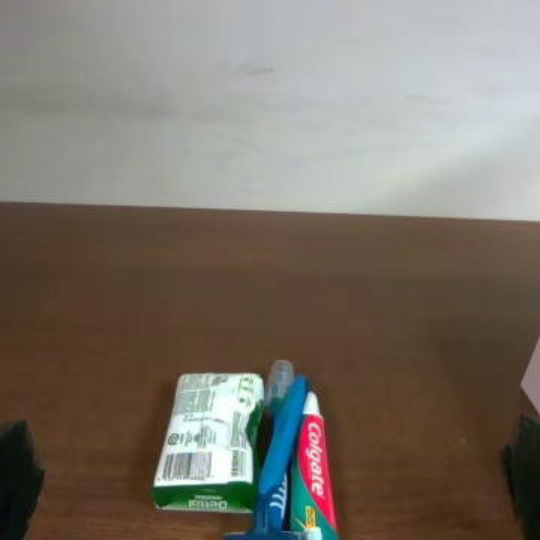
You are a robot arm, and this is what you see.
Q1. how to center the jaws on the blue toothbrush at column 279, row 449? left or right, up or down, how much
No need to be exact.
A1. 1 mm right / 135 mm down

Q2. Is the green soap box at column 204, row 441 less than 100 mm away from the gripper tips or not? Return a boolean.
A2. false

Q3. Does the toothpaste tube at column 312, row 465 lie left or right of the jaws?
A3. right

Q4. What is the forward (approach-axis) distance from the jaw tips to the toothpaste tube at column 312, row 465? No need to be exact.
A4. 123 mm

